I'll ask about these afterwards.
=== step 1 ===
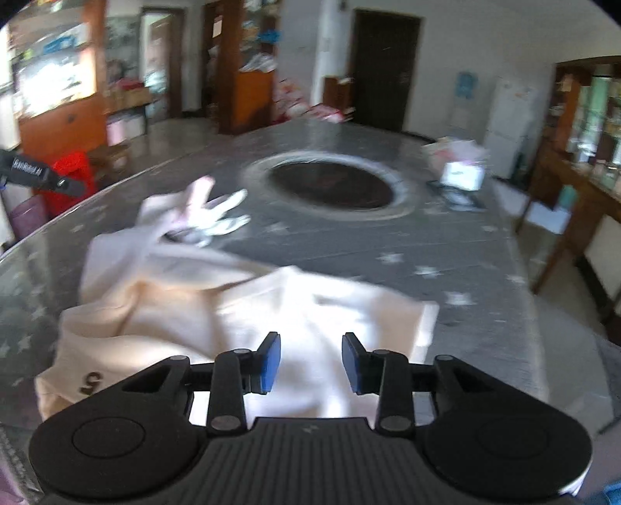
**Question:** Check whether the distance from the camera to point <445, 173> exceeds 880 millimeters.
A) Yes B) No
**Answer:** B

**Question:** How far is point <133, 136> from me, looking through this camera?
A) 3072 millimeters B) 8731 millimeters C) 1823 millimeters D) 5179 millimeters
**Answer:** A

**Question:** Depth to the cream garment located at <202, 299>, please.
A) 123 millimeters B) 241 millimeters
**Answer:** B

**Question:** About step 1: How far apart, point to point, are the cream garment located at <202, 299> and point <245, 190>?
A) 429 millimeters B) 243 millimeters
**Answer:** B

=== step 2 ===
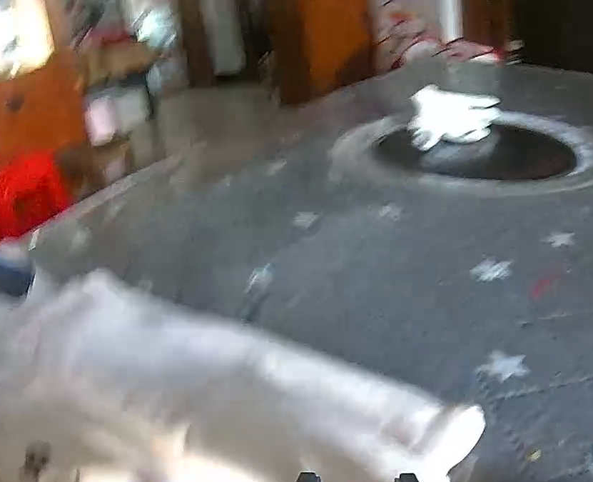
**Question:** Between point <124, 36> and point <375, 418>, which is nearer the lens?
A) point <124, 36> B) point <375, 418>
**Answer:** B

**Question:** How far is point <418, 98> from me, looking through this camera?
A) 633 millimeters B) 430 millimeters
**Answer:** A

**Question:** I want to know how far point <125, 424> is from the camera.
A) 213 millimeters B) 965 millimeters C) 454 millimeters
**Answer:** A

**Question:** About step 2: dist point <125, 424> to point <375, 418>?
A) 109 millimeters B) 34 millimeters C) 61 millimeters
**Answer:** A

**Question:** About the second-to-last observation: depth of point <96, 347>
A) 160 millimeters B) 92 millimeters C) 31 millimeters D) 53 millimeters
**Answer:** A

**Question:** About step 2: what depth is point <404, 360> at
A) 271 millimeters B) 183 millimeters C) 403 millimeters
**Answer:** A

